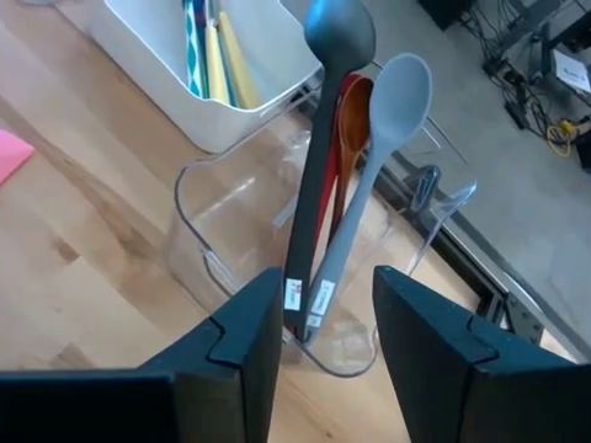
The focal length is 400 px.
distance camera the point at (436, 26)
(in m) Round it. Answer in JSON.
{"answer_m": 2.44}
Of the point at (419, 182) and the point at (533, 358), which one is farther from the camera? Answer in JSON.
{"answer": "point at (419, 182)"}
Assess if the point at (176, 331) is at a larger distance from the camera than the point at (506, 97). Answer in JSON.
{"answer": false}
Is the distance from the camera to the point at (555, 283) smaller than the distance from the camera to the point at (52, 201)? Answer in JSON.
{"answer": false}
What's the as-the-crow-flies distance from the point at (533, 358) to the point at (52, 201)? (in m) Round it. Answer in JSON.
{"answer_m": 0.33}
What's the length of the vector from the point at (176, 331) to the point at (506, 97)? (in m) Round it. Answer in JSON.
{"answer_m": 2.74}
